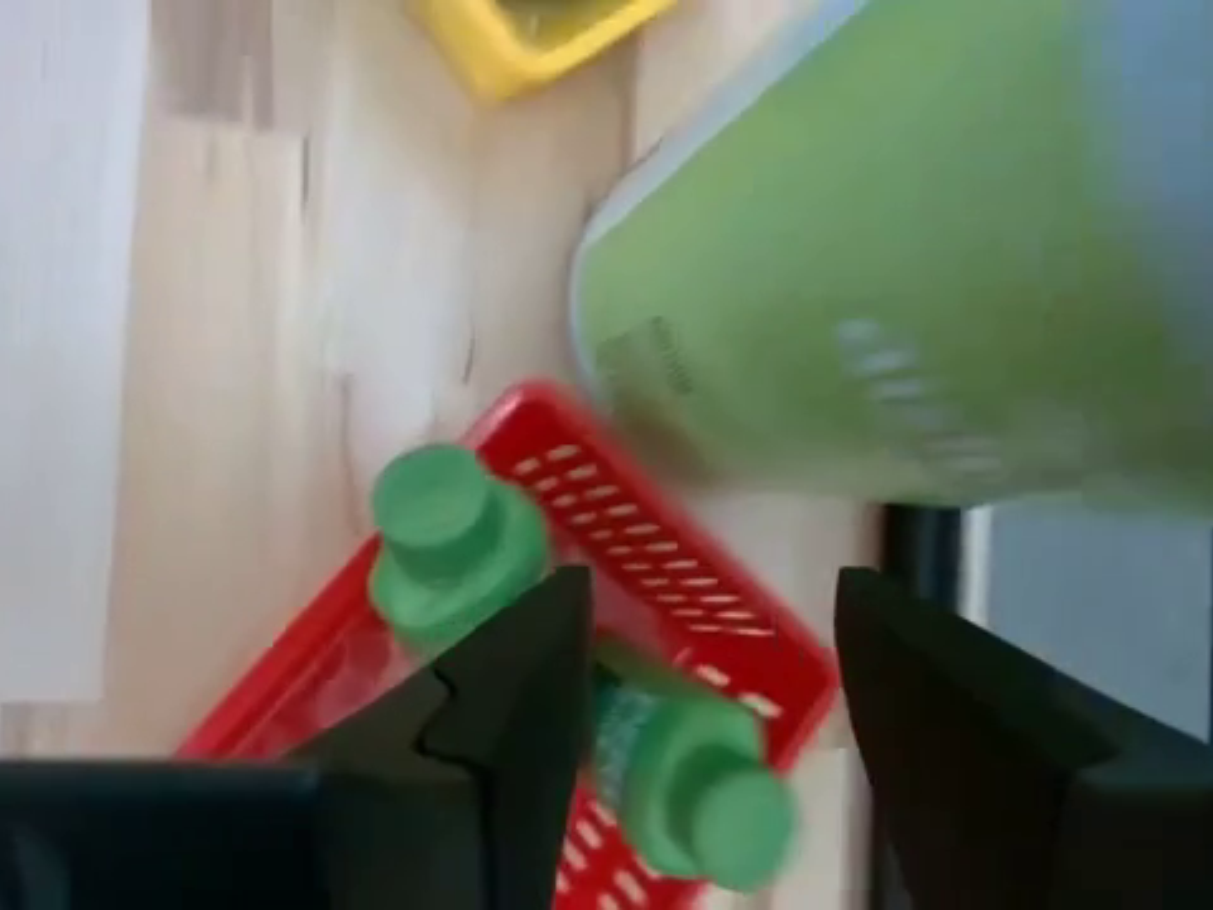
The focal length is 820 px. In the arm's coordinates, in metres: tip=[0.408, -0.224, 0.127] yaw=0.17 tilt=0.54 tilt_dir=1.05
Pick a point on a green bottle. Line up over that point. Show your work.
Green bottle: pixel (466, 552)
Spot straight below the gripper: (506, 544)
Offset right in the picture ≈ -0.027 m
Offset up in the picture ≈ 0.004 m
Picture right, in the arm's axes = (cos(yaw), sin(yaw)) = (cos(0.17), sin(0.17)) = (0.986, 0.169)
Picture up, in the arm's axes = (-sin(yaw), cos(yaw)) = (-0.169, 0.986)
Move = offset right · picture right + offset up · picture up = -0.027 · (0.986, 0.169) + 0.004 · (-0.169, 0.986) = (-0.027, -0.001) m
Goal = tip + move = (0.408, -0.224) + (-0.027, -0.001) = (0.381, -0.225) m
Distance to move = √((-0.027)² + (-0.001)²) = 0.027 m
Already lined up (within 0.02 m)? 0.027 ≥ 0.02, so no
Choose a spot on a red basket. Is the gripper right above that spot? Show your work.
Red basket: pixel (678, 590)
Spot straight below the gripper: (506, 544)
Offset right in the picture ≈ 0.042 m
Offset up in the picture ≈ -0.012 m
Picture right, in the arm's axes = (cos(yaw), sin(yaw)) = (cos(0.17), sin(0.17)) = (0.986, 0.169)
Picture up, in the arm's axes = (-sin(yaw), cos(yaw)) = (-0.169, 0.986)
Move = offset right · picture right + offset up · picture up = 0.042 · (0.986, 0.169) + (-0.012) · (-0.169, 0.986) = (0.043, -0.005) m
Goal = tip + move = (0.408, -0.224) + (0.043, -0.005) = (0.451, -0.229) m
Distance to move = √(0.043² + (-0.005)²) = 0.043 m
Lined up (within 0.02 m)? 0.043 ≥ 0.02, so no
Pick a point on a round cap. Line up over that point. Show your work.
Round cap: pixel (741, 820)
Spot straight below the gripper: (506, 544)
Offset right in the picture ≈ 0.022 m
Offset up in the picture ≈ -0.044 m
Picture right, in the arm's axes = (cos(yaw), sin(yaw)) = (cos(0.17), sin(0.17)) = (0.986, 0.169)
Picture up, in the arm's axes = (-sin(yaw), cos(yaw)) = (-0.169, 0.986)
Move = offset right · picture right + offset up · picture up = 0.022 · (0.986, 0.169) + (-0.044) · (-0.169, 0.986) = (0.029, -0.040) m
Goal = tip + move = (0.408, -0.224) + (0.029, -0.040) = (0.437, -0.264) m
Distance to move = √(0.029² + (-0.040)²) = 0.049 m
Already lined up (within 0.02 m)? 0.049 ≥ 0.02, so no
